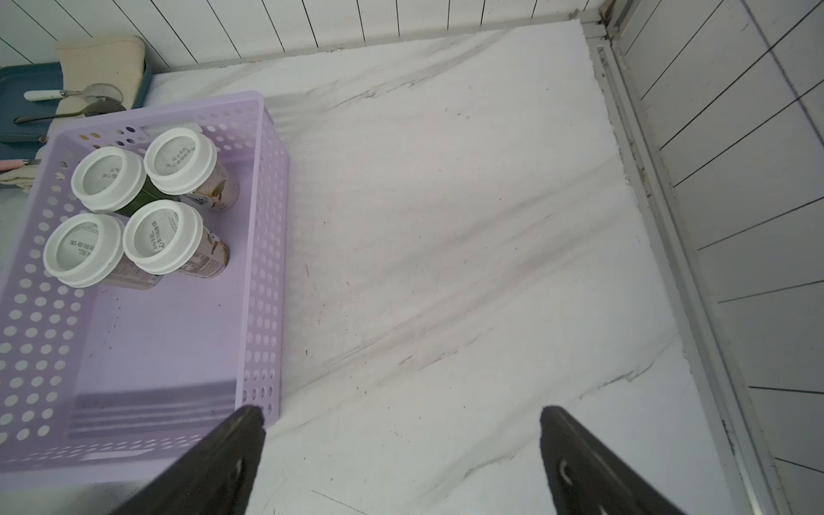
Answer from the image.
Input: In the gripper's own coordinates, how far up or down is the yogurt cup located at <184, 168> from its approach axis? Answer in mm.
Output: It's 32mm up.
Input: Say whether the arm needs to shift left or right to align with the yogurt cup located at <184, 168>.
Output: Left, that's it.
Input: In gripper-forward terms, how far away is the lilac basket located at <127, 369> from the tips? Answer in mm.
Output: Something like 169mm.
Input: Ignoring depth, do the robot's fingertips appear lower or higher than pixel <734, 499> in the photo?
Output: The robot's fingertips are higher in the photo.
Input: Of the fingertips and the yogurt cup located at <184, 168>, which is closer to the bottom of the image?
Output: The fingertips are closer to the bottom edge than the yogurt cup located at <184, 168>.
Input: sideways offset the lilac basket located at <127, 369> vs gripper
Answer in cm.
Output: 30.6cm left.
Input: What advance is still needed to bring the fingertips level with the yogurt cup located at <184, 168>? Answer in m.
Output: 0.236m in the pointing direction.
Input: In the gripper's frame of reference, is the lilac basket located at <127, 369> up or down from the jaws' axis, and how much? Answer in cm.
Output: The gripper should go 15.9cm down.
